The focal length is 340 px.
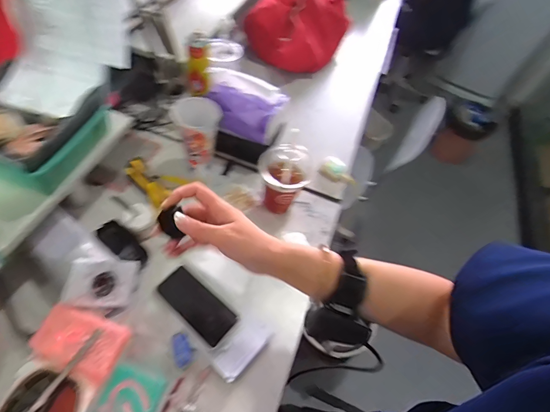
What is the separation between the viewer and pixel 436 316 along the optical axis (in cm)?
41.6

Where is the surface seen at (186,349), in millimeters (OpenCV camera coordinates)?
(-140, 226, 532)

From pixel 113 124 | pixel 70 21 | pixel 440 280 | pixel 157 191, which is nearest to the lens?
pixel 440 280

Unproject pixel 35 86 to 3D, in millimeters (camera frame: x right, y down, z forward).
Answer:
(-367, -184, 494)

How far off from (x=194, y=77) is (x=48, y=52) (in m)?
0.30

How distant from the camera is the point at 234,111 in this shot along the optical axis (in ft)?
2.23

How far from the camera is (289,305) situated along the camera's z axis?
22.71 inches

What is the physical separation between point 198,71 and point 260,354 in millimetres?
590

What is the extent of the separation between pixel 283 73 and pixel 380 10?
75.7cm

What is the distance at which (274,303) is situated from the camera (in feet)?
1.90

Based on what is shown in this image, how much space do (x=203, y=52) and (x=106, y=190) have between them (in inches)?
14.43

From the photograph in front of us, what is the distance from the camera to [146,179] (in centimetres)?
68.7

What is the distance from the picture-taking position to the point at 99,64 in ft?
1.57

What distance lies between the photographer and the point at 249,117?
2.231 feet

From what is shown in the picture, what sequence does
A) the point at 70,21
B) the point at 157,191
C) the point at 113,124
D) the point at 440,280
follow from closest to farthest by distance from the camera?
the point at 440,280 → the point at 70,21 → the point at 113,124 → the point at 157,191

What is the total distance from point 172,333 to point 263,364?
6.06 inches

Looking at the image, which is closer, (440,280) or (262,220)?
(440,280)

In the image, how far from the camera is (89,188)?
663 millimetres

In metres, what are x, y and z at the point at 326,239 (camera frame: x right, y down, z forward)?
(0.107, 0.069, 0.716)

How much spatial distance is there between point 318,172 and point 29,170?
0.54 meters

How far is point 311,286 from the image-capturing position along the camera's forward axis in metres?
0.40

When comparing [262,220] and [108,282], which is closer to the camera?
[108,282]

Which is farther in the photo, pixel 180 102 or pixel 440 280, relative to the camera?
pixel 180 102
